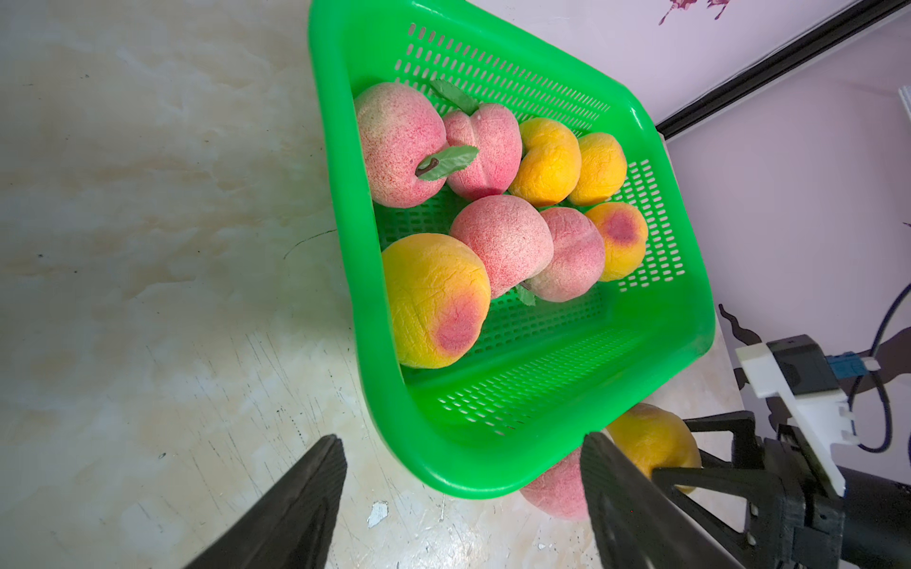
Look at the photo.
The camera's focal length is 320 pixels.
To reach the green basket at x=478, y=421, the hand has to go right.
The approach-axis offset between the TCP and the green basket is 6.0 cm.
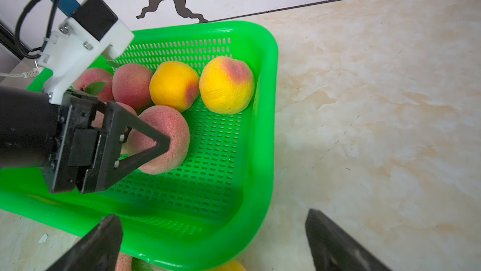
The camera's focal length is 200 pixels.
To reach the green basket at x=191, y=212, the hand has to go left.
The approach-axis offset between the TCP and the green basket is 10.1 cm.
